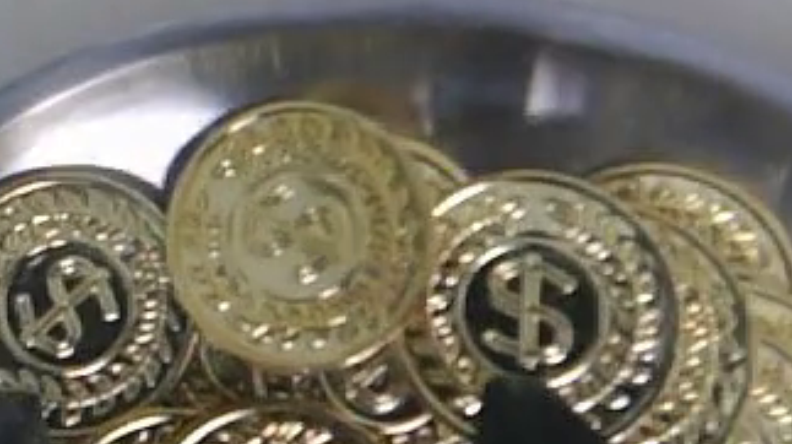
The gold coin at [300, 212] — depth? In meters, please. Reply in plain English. The distance from the camera to the gold coin at [300, 212] is 0.153 meters.
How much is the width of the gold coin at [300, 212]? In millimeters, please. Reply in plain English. The gold coin at [300, 212] is roughly 33 millimeters across.
